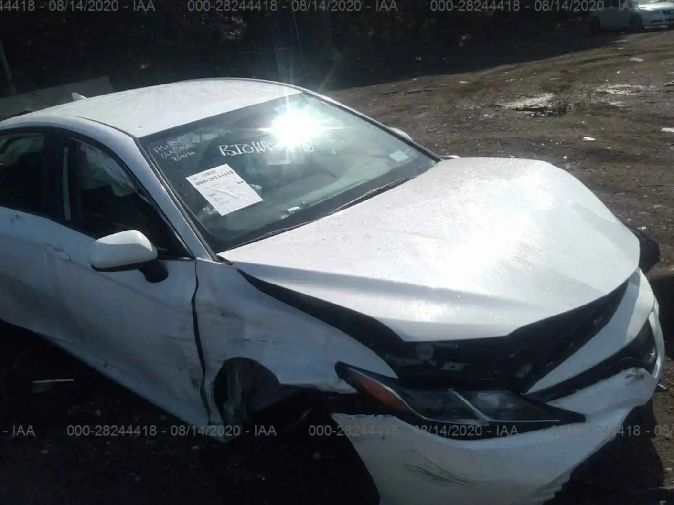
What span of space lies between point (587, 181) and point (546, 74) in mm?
9713

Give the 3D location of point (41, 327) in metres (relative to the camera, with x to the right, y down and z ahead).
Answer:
(-1.75, 0.44, 4.68)

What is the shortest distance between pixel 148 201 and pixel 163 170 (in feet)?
0.59

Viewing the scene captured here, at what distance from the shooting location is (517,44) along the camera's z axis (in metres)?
27.4

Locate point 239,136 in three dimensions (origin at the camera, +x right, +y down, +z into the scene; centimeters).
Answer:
(-50, -59, 409)

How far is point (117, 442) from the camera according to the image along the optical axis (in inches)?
162

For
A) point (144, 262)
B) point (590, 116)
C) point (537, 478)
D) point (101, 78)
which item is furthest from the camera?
point (101, 78)

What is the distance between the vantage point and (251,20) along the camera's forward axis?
2921 cm

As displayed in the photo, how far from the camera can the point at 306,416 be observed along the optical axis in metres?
3.61

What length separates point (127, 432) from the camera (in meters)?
4.18

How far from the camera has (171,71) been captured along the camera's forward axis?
25496 millimetres

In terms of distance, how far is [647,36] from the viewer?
23519mm

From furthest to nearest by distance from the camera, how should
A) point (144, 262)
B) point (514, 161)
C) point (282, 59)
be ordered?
point (282, 59) → point (514, 161) → point (144, 262)

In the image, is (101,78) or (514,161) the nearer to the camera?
(514,161)

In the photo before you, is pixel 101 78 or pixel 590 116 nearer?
pixel 590 116

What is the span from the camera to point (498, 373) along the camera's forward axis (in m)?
2.75

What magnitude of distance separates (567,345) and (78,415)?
2786 millimetres

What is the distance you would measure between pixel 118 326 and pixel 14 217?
3.81ft

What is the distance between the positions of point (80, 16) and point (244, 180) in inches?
874

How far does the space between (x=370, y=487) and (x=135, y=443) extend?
1.46 metres

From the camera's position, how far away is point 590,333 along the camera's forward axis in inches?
116

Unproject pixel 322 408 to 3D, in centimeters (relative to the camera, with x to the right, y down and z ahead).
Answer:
(-6, 64, 328)

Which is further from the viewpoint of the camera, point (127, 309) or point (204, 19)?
point (204, 19)
